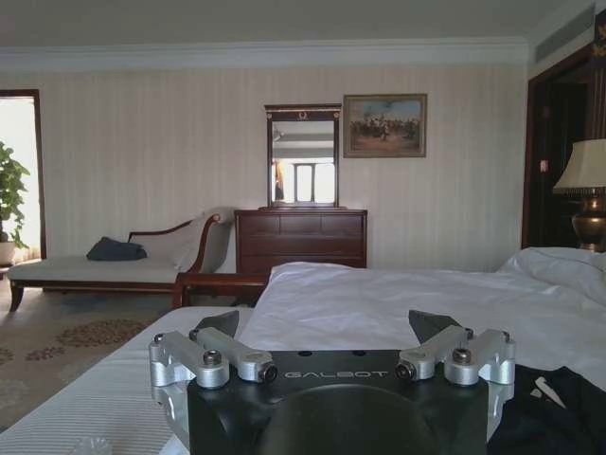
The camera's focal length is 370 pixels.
### What's the camera's distance to point [168, 178], in metres?
3.68

### Work out how far the T-shirt at pixel [555, 408] is from the camera's viewpoint. Measure in metres.
0.48

### What is the distance between the camera and point [434, 108], in metres?
3.52

### Is point [588, 130] nearer to the camera than point [542, 101], or the other way round?
point [588, 130]

### Find out if point [142, 90] is farther than 5 m from the camera
no

### Please report the distance between the lens and point [204, 280]. Measure in metres.
1.77

